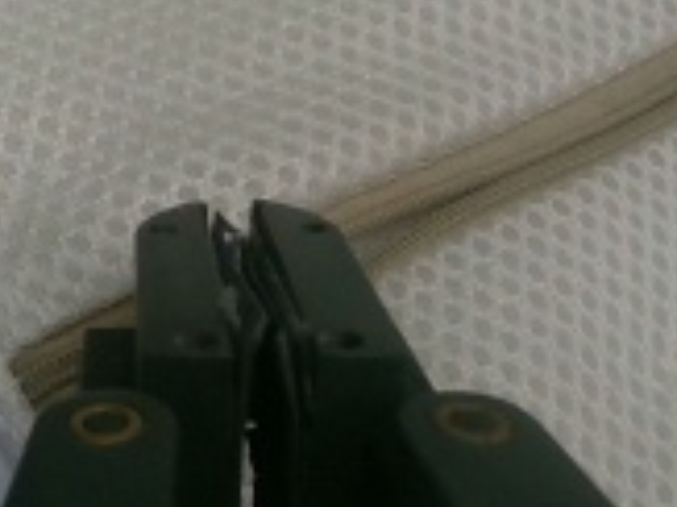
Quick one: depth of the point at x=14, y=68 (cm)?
12.2 centimeters
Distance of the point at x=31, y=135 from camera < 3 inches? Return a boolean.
false
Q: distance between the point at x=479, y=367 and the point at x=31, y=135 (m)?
0.068 meters
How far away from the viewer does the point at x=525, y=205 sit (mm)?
136 millimeters
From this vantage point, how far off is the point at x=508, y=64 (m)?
0.145 meters
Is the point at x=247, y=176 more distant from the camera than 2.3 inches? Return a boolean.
true
